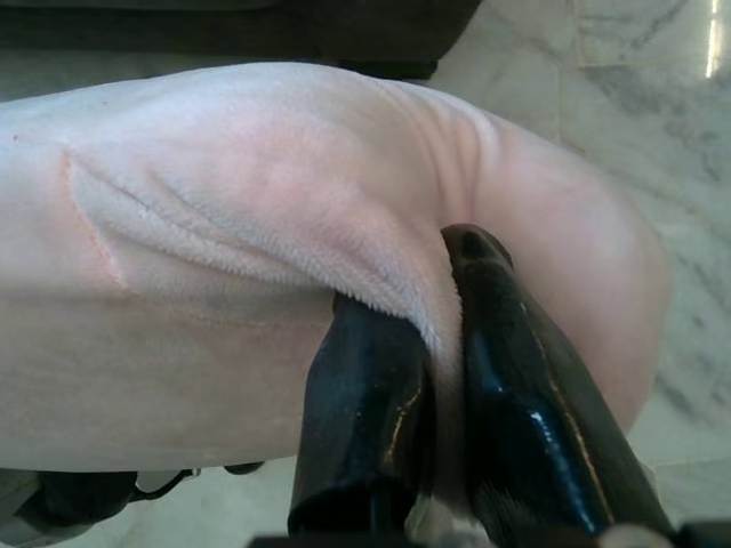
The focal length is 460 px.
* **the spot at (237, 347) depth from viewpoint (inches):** 3.8
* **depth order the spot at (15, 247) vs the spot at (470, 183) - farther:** spot at (470, 183)
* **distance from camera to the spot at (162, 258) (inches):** 3.1
